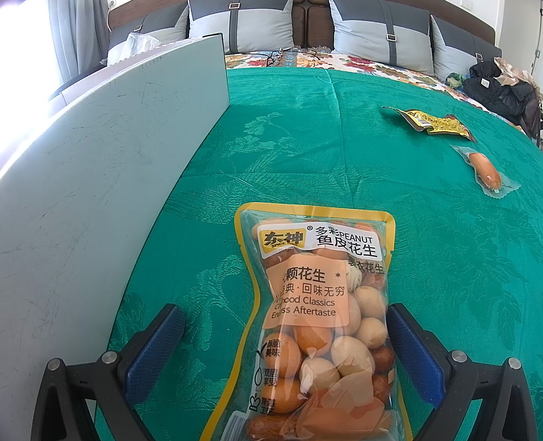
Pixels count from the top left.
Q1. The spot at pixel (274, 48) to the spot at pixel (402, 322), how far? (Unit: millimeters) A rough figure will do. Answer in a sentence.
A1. That's roughly 1185mm.

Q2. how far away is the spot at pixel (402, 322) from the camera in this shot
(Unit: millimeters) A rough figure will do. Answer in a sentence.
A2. I'd say 81mm.

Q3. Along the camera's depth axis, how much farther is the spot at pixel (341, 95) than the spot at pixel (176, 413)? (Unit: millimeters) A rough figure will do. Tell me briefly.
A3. About 216mm.

